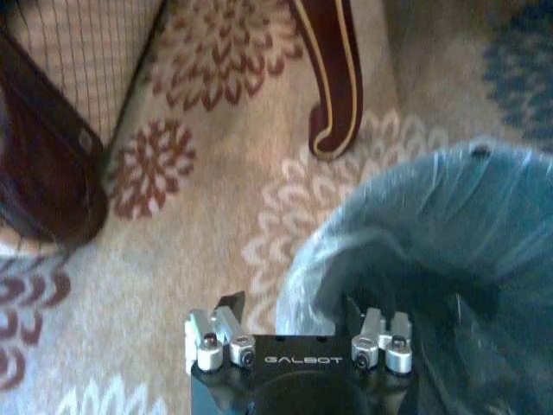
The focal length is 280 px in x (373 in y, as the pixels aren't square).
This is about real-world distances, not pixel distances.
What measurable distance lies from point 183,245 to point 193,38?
1.635 feet

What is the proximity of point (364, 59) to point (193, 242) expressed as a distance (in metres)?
0.469

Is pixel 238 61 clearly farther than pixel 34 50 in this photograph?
Yes

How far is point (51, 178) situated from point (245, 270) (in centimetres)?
35.1

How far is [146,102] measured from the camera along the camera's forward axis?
2.365 feet

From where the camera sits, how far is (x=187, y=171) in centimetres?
59.8

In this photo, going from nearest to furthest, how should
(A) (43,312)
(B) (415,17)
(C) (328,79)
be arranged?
(C) (328,79), (A) (43,312), (B) (415,17)

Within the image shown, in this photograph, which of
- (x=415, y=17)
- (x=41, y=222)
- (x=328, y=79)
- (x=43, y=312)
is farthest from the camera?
(x=415, y=17)

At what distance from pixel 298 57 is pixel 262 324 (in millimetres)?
479

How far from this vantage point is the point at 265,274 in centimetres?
46.2

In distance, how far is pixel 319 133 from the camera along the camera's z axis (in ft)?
1.636

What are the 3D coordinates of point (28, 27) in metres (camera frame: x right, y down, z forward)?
(-0.414, -0.221, 0.454)

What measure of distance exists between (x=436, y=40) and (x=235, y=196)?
49.4 cm

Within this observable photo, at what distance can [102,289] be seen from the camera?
0.518 metres

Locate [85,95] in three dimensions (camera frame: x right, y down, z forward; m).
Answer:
(-0.394, -0.170, 0.556)

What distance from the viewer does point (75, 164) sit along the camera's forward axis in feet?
1.698

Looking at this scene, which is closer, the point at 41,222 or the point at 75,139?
the point at 41,222

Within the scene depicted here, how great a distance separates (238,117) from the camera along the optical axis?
633 millimetres

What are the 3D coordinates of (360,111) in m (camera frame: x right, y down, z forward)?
(0.130, -0.120, 0.458)

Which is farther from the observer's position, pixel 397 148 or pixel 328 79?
pixel 397 148

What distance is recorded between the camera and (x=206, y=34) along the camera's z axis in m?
0.788

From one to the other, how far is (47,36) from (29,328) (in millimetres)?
396

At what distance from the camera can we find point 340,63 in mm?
397
